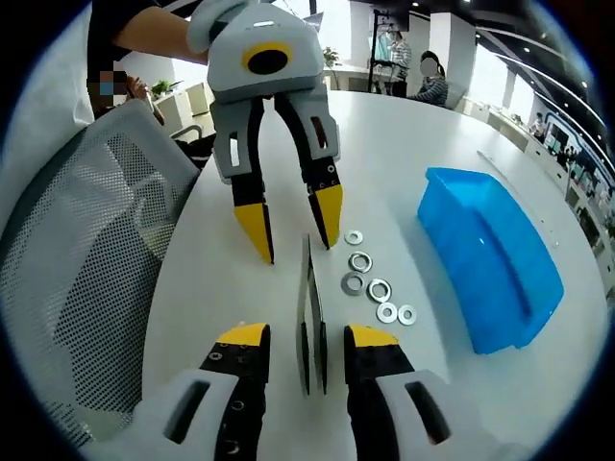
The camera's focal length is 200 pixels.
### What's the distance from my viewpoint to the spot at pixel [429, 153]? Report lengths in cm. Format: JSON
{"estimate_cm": 28.8}

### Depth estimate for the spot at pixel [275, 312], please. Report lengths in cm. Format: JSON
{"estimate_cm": 13.1}

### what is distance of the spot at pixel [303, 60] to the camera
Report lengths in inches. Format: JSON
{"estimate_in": 3.5}

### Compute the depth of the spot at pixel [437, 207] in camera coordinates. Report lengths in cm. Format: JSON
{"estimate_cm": 15.0}

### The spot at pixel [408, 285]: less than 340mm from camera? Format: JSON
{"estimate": true}

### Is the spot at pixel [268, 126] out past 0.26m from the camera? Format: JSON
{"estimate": true}

